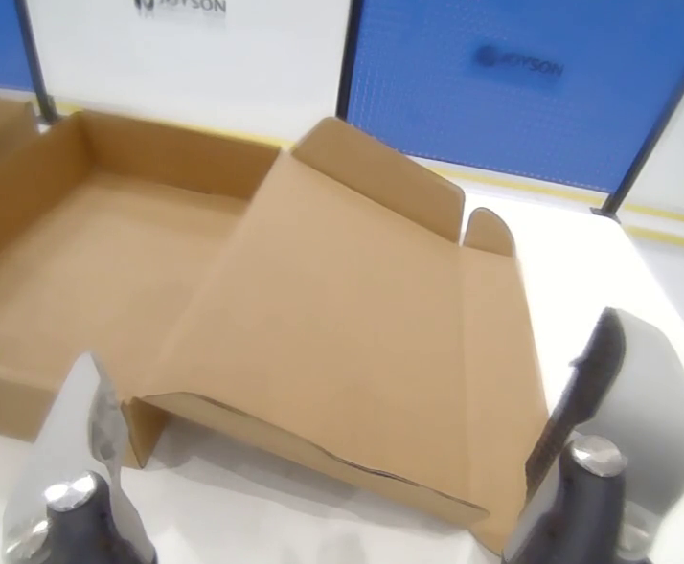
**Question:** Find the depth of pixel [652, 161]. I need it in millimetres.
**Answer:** 2457 millimetres.

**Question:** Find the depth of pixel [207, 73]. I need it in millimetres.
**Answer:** 2298 millimetres.

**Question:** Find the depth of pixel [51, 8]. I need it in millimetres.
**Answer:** 2177 millimetres.

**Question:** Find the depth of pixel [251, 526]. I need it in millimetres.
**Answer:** 251 millimetres.

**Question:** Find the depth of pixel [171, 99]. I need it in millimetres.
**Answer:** 2400 millimetres.

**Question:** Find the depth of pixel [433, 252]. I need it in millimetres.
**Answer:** 461 millimetres.

